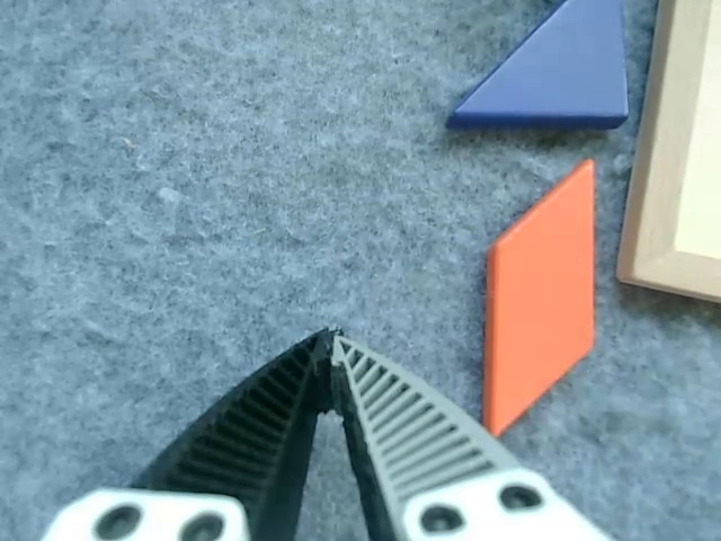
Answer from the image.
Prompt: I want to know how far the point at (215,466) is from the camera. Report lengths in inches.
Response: around 3.4 inches

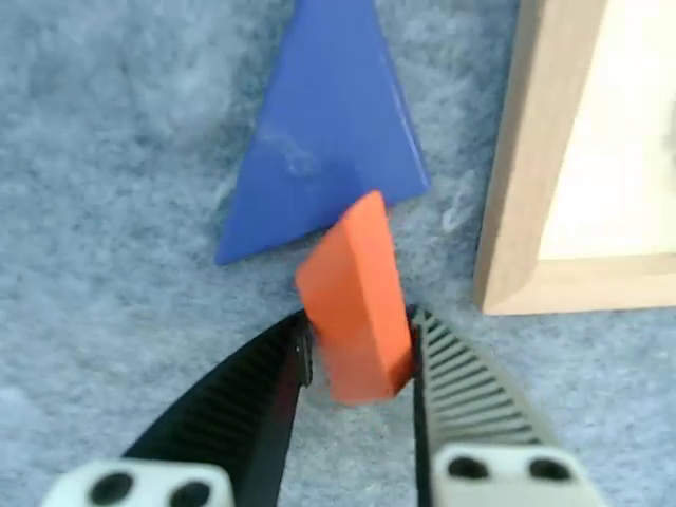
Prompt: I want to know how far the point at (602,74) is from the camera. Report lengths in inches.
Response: around 3.1 inches

